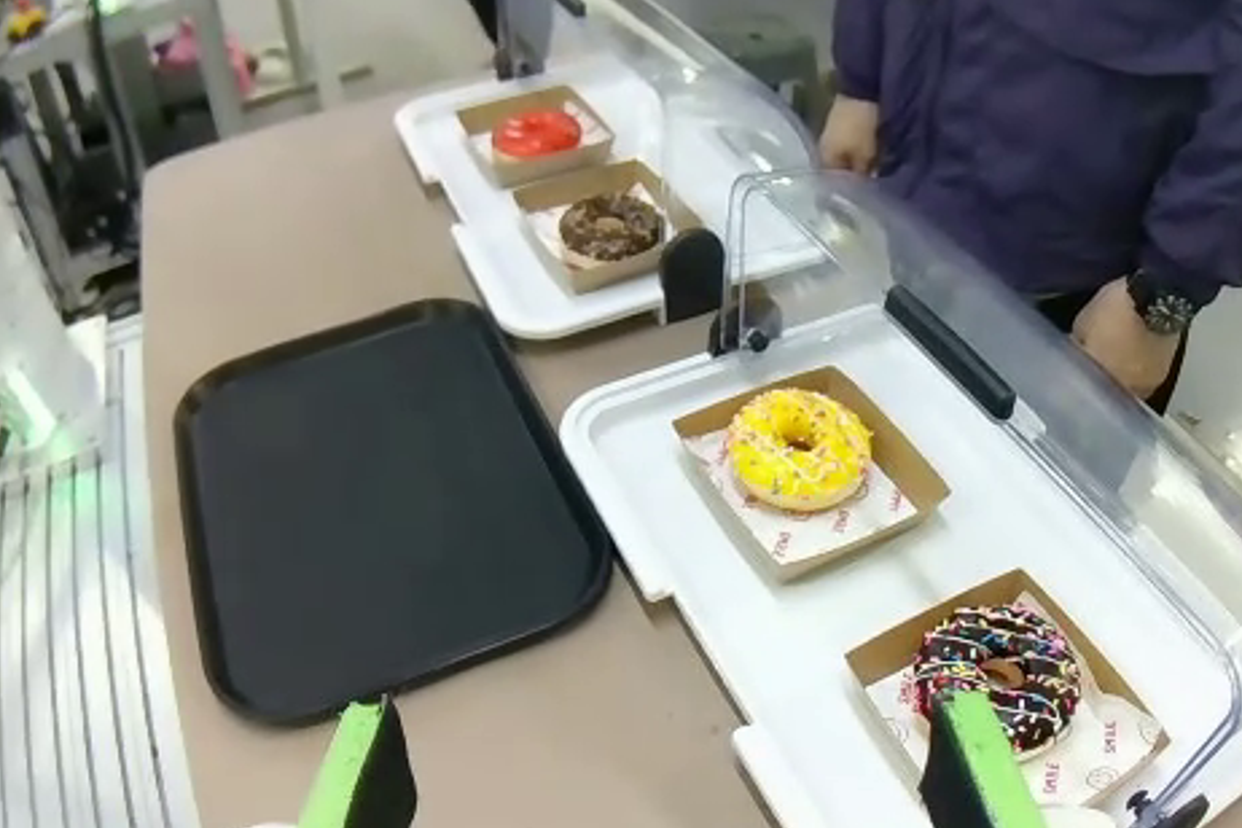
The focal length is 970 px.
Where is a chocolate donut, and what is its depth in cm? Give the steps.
Location: (606, 229)
Edge pixels: (560, 236), (661, 219)
Apparent size = √((661 - 560)² + (236 - 219)²) = 102 px
Actual size ≈ 8.8 cm
Distance = focal length · actual size / apparent size = 970 · 8.8 / 102 = 83.7 cm
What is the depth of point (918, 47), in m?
0.79
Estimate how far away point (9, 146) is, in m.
1.76
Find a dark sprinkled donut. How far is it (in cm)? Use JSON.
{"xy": [1036, 708], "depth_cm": 48.2}
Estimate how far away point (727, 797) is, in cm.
48.9
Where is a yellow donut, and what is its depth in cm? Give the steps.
Location: (797, 444)
Edge pixels: (732, 451), (869, 451)
Apparent size = 869 - 732 = 137 px
Actual size ≈ 8.8 cm
Distance = focal length · actual size / apparent size = 970 · 8.8 / 137 = 62.3 cm
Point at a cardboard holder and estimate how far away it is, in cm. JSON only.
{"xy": [899, 458], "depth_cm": 63.3}
